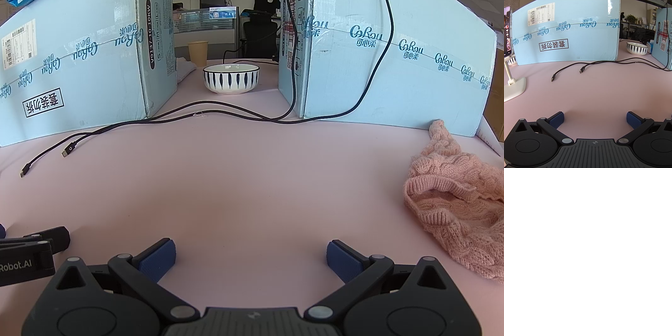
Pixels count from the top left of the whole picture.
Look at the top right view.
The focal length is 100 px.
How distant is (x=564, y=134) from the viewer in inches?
4.84

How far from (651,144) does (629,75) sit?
22.7 cm

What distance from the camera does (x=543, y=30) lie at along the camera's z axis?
0.29m

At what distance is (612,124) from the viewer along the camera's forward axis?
13.2cm

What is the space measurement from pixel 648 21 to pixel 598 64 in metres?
3.83

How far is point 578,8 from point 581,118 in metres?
0.31

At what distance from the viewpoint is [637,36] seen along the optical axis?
1.32 metres

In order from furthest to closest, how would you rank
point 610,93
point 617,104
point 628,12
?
point 628,12, point 610,93, point 617,104

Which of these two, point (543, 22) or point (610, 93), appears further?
point (543, 22)

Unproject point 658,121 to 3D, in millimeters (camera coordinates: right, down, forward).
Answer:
(119, 62, 123)

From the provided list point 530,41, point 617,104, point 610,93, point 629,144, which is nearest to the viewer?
point 629,144

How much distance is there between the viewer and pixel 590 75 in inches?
9.96

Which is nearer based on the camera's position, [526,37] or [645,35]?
[526,37]

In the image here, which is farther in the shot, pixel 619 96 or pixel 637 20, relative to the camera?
pixel 637 20

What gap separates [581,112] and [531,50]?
355 millimetres

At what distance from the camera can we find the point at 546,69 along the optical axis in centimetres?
30.8

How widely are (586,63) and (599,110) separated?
0.20m

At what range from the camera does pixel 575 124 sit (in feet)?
0.45

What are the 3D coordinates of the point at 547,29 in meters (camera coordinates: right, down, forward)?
(-0.149, -0.197, 0.291)

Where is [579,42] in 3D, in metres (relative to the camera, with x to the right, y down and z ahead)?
(-0.029, -0.140, 0.309)

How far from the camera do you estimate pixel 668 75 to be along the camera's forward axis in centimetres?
24.6

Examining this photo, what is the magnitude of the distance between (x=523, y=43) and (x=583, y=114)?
397 mm

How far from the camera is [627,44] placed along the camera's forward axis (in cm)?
41.3
